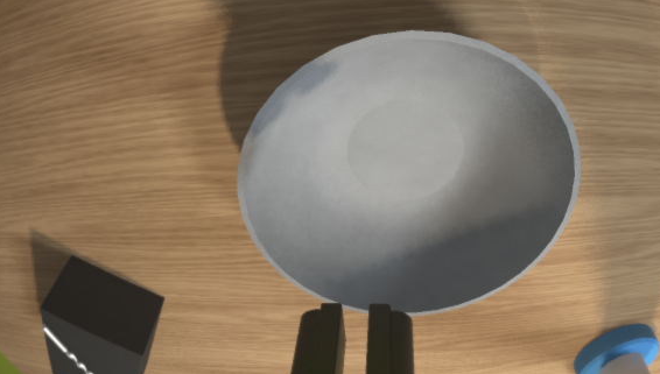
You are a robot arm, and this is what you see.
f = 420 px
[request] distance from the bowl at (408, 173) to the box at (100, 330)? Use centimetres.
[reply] 23.4 centimetres
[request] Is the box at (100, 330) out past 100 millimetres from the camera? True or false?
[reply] true
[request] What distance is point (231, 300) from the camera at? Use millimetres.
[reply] 300 millimetres
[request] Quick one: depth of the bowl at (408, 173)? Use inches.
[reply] 8.7 inches
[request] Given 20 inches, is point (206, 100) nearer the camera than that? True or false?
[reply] true
